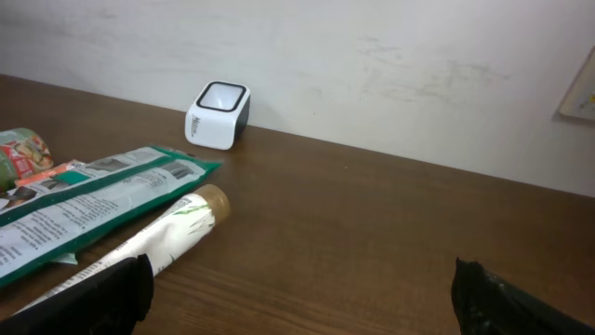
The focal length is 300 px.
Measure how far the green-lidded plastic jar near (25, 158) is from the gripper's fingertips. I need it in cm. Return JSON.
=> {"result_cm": 41.1}
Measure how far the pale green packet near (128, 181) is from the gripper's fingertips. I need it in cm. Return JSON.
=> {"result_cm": 29.3}
